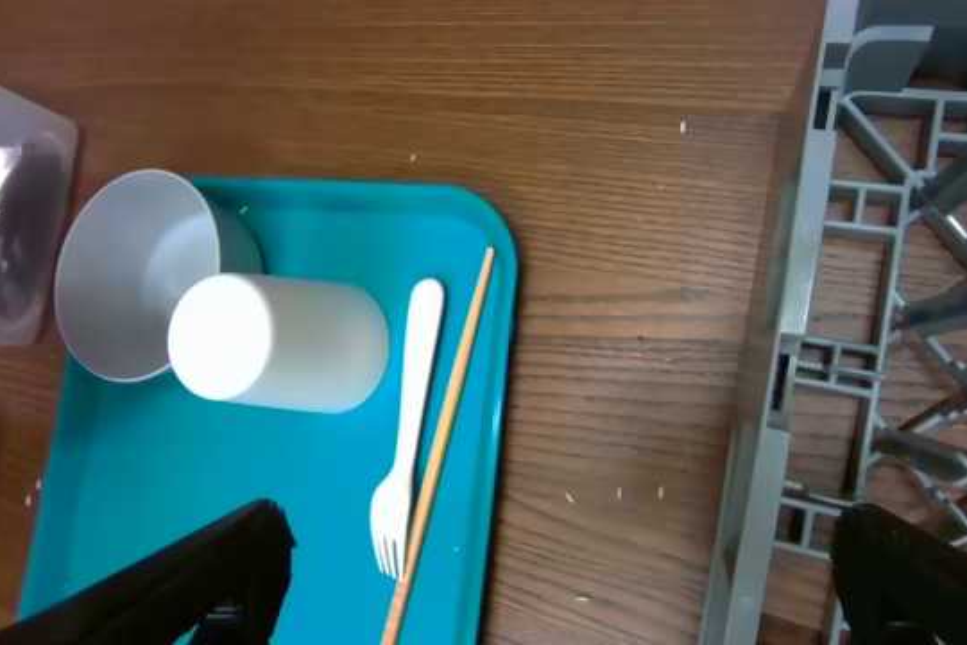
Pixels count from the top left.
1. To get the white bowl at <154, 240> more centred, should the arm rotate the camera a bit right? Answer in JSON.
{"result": "no"}
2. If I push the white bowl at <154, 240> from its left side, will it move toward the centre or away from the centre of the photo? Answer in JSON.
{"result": "toward the centre"}
